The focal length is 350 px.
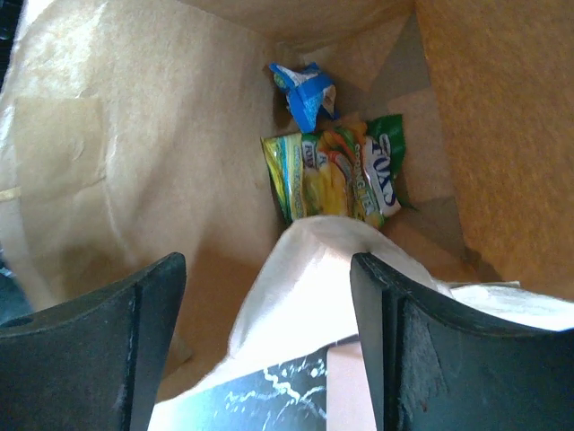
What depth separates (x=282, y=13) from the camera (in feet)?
0.963

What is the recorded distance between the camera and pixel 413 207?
0.353 metres

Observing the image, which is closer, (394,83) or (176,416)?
(176,416)

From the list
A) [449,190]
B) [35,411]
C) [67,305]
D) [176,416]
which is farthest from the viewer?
[449,190]

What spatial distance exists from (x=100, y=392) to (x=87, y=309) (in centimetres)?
1.9

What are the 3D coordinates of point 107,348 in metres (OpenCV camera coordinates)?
(-0.041, 0.029, 0.079)

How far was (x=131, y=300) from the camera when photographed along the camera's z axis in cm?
9.3

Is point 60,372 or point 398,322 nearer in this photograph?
point 60,372

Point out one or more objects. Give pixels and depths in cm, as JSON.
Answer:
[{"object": "yellow-green packet", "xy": [342, 175], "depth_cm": 33.4}, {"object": "small blue packet", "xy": [304, 90], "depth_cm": 30.5}]

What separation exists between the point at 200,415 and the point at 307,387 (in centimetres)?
11.6

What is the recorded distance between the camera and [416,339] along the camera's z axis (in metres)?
0.082

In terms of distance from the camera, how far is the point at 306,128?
12.52 inches

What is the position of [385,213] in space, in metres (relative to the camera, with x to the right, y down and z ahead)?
(0.097, -0.006, 0.349)

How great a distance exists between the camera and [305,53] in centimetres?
36.9

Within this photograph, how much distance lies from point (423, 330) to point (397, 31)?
1.101ft

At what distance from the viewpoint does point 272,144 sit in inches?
12.24

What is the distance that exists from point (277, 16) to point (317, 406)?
0.356m

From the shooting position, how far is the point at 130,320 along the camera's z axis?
92mm
